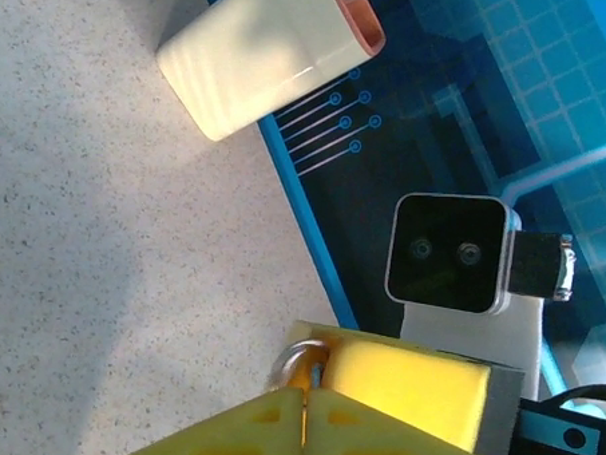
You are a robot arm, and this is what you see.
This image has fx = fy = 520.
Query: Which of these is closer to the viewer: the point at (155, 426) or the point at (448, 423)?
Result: the point at (448, 423)
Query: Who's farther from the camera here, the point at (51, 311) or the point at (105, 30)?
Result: the point at (105, 30)
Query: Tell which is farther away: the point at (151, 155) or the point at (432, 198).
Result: the point at (151, 155)
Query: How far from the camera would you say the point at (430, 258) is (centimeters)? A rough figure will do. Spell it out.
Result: nineteen centimetres
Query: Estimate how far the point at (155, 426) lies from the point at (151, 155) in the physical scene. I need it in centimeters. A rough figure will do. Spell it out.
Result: twenty-four centimetres
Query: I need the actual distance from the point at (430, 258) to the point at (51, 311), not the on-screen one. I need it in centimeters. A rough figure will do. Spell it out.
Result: twenty-six centimetres
